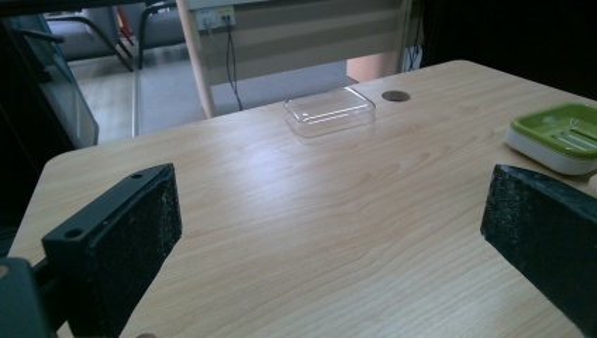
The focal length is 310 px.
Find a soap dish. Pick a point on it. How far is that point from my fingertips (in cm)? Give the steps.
Where the fingertips would meet: at (325, 174), depth ≈ 11.2 cm
Soap dish: at (334, 110), depth ≈ 46.6 cm
Ahead = object depth - fingertip depth = 46.6 - 11.2 = 35.4 cm
Right of the fingertips ≈ 4.4 cm
Down from the fingertips ≈ -9.1 cm
Total distance = sqrt(ahead^2 + right^2 + down^2) = sqrt(35.4^2 + 4.4^2 + (-9.1)^2) = 36.8 cm
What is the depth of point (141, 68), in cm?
291.7
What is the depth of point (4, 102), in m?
0.997
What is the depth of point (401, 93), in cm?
53.4
